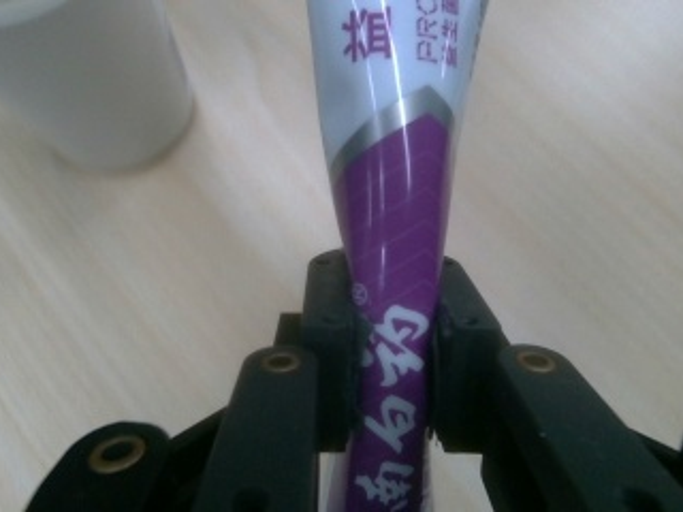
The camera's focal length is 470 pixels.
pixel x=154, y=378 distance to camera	19.2 cm
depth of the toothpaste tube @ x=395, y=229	7.8 cm
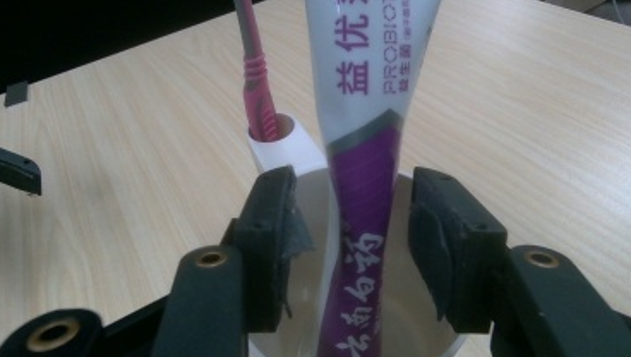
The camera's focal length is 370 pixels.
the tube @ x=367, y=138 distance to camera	7.6 cm
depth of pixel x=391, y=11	7.0 cm
